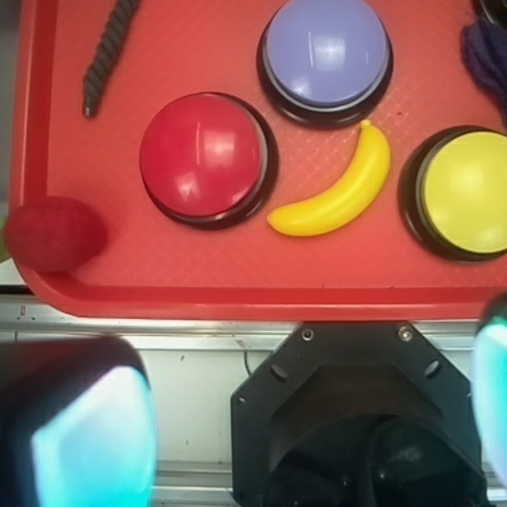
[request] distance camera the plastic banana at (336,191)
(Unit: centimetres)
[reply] about 26.2 centimetres
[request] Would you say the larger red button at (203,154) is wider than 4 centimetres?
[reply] yes
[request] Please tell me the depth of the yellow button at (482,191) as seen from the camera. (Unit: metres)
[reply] about 0.246 metres
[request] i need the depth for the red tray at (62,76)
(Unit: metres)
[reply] about 0.283 metres
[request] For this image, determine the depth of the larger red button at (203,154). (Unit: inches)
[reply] about 9.8 inches
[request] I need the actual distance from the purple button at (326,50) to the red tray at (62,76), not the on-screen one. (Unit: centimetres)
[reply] about 17.7 centimetres
